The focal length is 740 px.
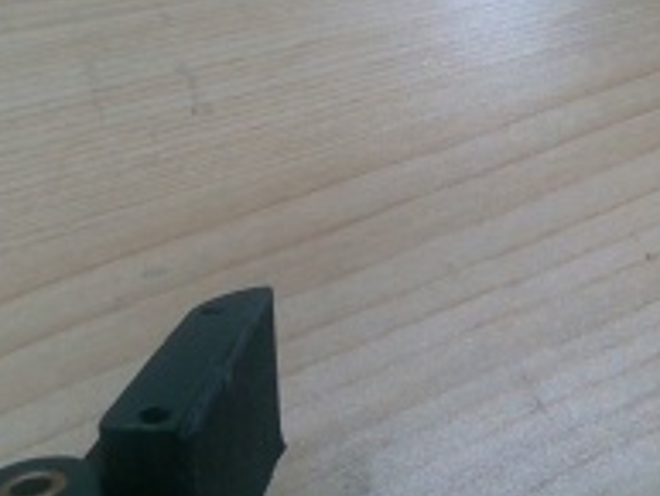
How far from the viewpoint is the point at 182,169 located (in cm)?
16.2

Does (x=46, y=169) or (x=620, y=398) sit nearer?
(x=620, y=398)

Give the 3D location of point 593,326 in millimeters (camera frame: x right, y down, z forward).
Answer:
(50, 15, 135)

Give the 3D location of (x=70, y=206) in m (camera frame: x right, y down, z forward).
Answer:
(-0.052, -0.008, 0.157)

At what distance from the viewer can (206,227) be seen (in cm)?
15.2

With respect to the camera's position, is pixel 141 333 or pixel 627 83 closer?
pixel 141 333

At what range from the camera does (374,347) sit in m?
0.134

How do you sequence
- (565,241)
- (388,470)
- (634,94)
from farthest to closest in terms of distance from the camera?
(634,94) → (565,241) → (388,470)

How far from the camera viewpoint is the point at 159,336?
0.138 m

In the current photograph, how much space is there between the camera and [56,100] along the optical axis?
0.578 ft

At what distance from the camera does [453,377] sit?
13.0cm

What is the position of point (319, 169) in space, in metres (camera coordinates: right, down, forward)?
(-0.002, -0.016, 0.161)

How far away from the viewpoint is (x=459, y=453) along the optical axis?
121 millimetres

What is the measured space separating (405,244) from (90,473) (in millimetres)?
90

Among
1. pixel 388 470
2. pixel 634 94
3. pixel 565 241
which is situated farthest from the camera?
pixel 634 94

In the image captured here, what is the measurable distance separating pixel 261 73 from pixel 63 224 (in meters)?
0.058

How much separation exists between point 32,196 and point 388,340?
80mm

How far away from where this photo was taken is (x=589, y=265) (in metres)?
0.143

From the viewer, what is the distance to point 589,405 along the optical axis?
125 mm

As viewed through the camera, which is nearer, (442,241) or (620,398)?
(620,398)

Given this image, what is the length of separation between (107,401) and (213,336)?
0.053 meters

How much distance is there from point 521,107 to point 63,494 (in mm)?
136

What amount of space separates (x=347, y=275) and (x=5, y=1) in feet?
0.396
